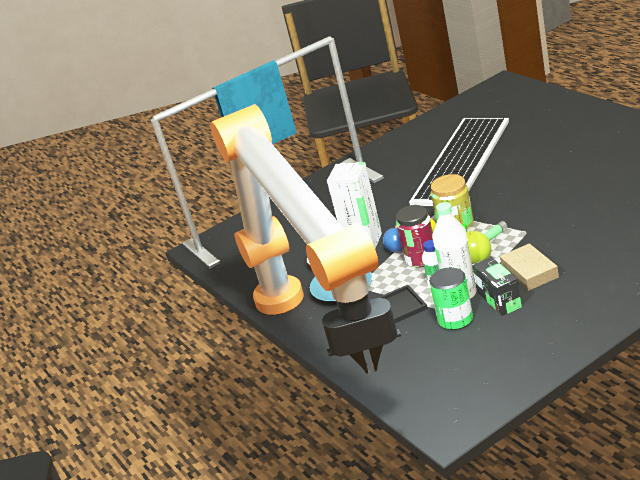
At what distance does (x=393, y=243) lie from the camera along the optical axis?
235.4cm

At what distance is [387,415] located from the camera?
193.0 cm

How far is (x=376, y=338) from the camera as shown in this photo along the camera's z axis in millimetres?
1761

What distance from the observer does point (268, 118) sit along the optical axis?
2527 mm

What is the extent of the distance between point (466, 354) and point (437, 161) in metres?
0.785

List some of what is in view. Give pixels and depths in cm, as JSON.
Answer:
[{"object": "ball", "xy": [392, 240], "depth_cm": 235.4}, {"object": "jar", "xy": [413, 233], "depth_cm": 226.0}]

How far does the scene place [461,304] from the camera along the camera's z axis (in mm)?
2065

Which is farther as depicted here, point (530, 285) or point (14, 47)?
point (14, 47)

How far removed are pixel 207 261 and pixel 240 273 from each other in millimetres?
108

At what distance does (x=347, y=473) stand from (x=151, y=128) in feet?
9.907

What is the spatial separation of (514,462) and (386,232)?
96.3cm

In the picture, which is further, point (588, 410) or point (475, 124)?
point (588, 410)

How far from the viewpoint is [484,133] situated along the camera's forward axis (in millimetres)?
2744

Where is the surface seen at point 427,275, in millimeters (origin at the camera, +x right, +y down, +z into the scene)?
(234, 77, 2230)

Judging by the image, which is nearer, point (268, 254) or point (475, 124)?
point (268, 254)

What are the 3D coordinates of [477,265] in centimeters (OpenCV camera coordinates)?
(32.9, 5.3, 214.0)

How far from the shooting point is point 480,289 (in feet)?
7.085

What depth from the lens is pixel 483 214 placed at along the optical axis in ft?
8.006
